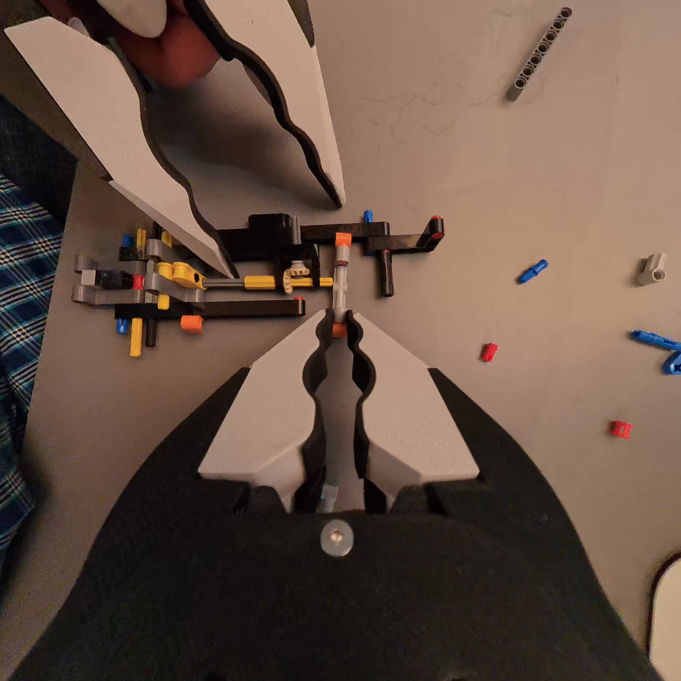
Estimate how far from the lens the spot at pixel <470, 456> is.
0.067 m
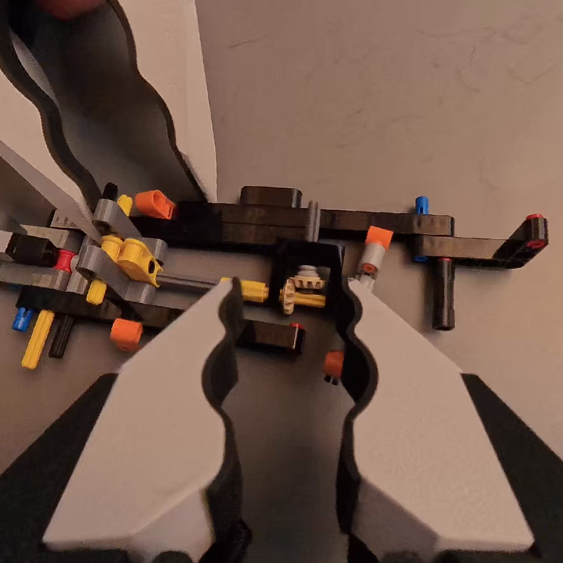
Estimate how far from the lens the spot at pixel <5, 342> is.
0.167 m
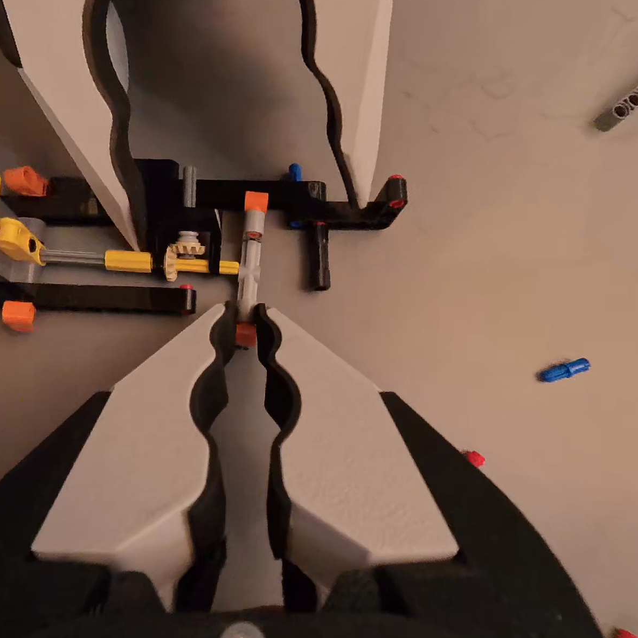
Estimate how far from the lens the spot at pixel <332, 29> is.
0.119 m
